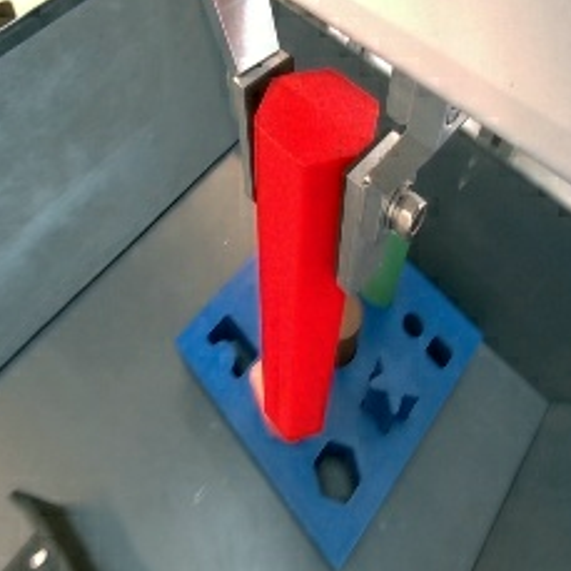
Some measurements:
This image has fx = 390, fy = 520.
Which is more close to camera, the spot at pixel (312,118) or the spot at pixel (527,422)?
spot at pixel (312,118)
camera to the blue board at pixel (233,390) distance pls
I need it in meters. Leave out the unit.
0.384
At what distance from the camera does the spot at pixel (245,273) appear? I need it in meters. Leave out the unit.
0.434
